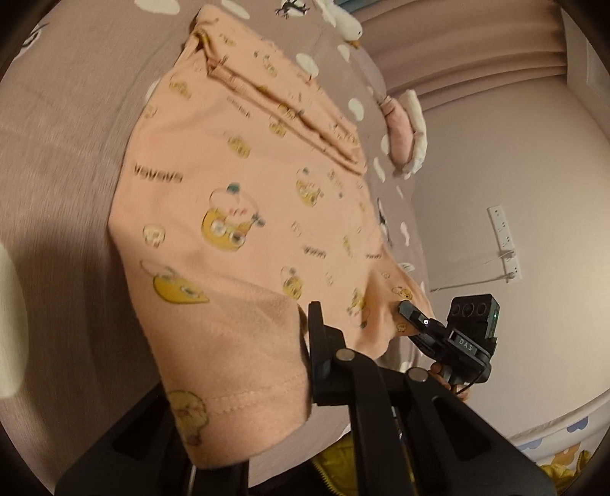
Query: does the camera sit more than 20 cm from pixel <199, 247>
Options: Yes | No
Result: No
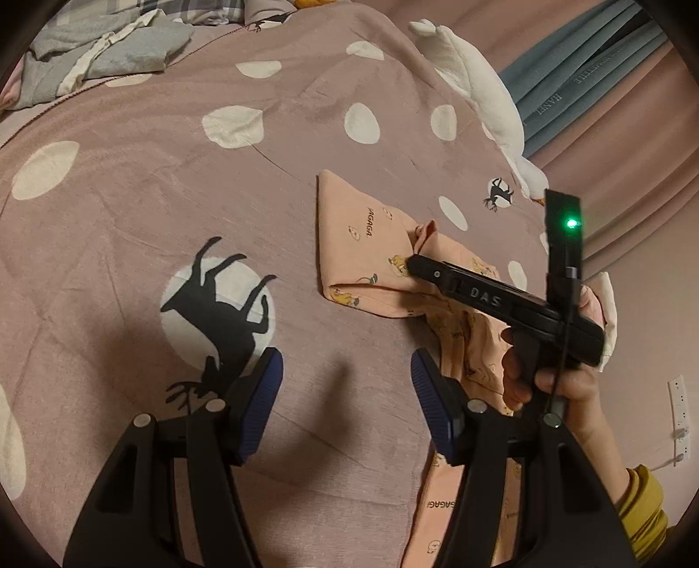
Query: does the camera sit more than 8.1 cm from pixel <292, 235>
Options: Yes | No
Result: Yes
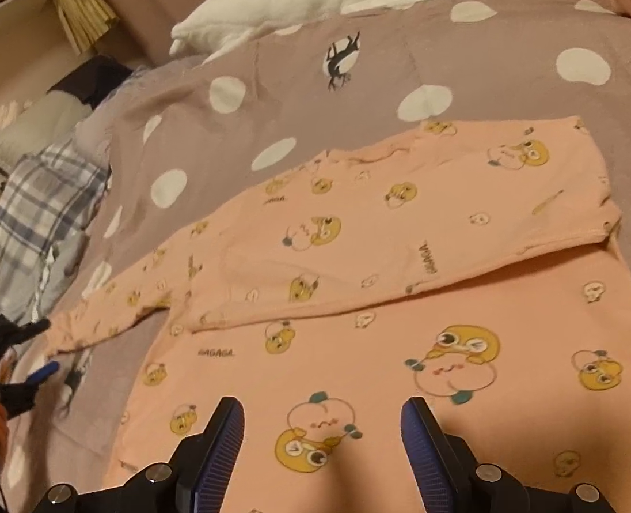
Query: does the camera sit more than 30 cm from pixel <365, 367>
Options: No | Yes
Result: No
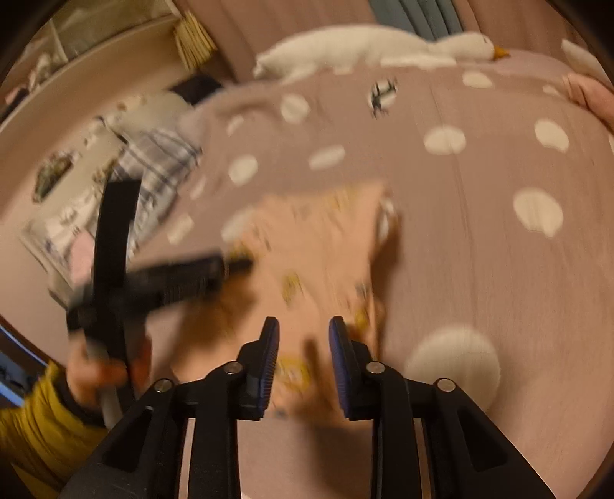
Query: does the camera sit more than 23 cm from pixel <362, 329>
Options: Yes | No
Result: No
